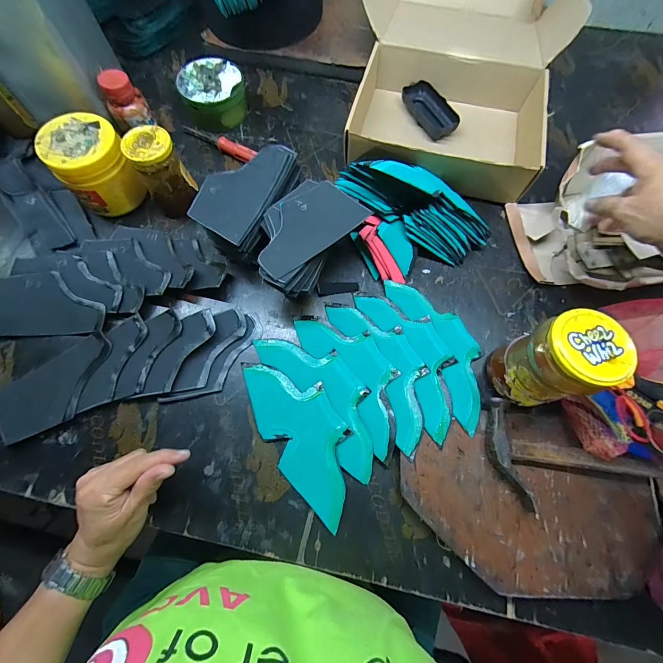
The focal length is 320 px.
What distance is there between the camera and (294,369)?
395mm

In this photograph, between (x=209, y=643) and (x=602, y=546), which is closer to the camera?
(x=209, y=643)

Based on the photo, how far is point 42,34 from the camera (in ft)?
1.204

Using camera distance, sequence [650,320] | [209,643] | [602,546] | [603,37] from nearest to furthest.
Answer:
1. [209,643]
2. [602,546]
3. [650,320]
4. [603,37]

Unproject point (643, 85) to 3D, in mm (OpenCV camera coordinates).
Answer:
(567, -448, 583)

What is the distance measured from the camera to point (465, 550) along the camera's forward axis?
0.326m

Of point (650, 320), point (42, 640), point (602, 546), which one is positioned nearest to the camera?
point (42, 640)

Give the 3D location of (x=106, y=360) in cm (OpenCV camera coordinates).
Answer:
(-28.0, 3.6, 40.0)

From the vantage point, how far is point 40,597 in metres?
0.294

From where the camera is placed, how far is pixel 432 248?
44.7cm

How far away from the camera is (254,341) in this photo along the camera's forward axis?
1.368 feet

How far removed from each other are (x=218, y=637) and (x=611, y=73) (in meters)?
0.975

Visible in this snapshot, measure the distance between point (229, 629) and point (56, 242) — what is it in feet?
1.648

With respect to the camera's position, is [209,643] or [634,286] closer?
[209,643]

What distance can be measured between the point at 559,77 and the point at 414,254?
0.477 meters

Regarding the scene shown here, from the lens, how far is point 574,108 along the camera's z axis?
56.0 centimetres

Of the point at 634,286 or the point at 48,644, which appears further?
the point at 634,286

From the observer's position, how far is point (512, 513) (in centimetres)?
33.6

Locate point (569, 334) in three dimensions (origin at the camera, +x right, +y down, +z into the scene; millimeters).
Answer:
(213, 2, 287)

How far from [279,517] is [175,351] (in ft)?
0.754

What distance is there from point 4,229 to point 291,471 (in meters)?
0.534

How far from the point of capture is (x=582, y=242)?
44.8cm

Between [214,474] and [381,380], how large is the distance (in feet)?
0.727
